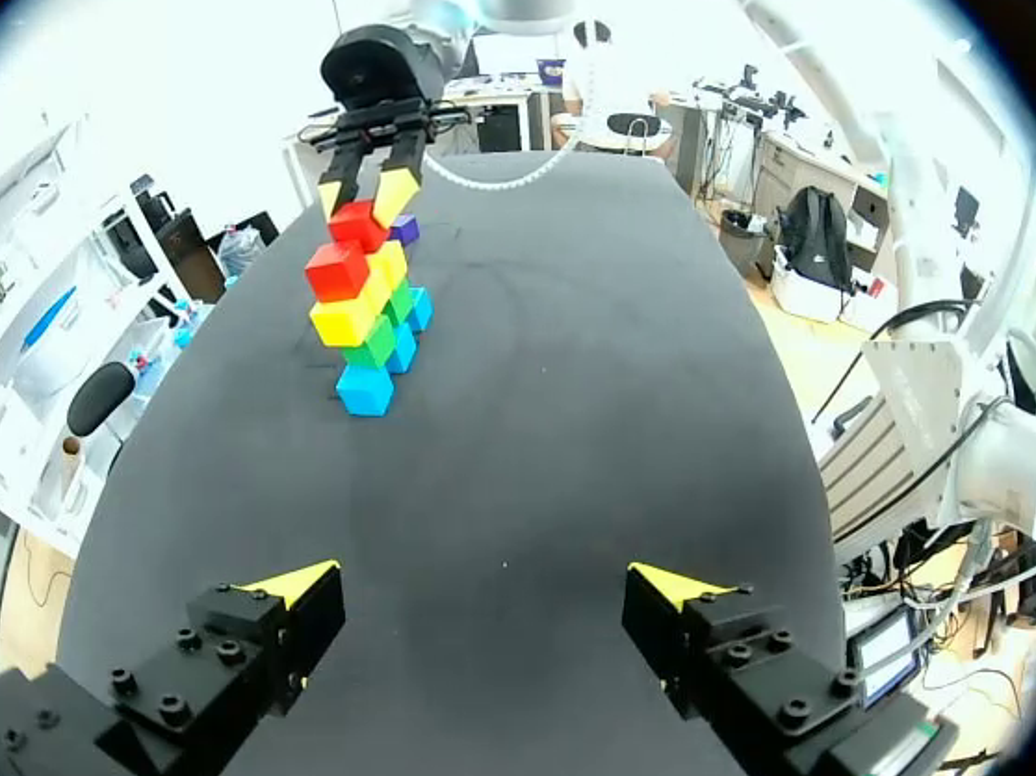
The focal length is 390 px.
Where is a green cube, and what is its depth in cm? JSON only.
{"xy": [375, 351], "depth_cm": 26.8}
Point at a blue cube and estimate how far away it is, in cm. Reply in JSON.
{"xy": [362, 388], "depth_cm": 27.0}
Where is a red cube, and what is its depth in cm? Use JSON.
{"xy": [338, 270], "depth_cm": 21.8}
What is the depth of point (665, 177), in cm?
54.8
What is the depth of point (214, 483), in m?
0.273
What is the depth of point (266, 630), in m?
0.061
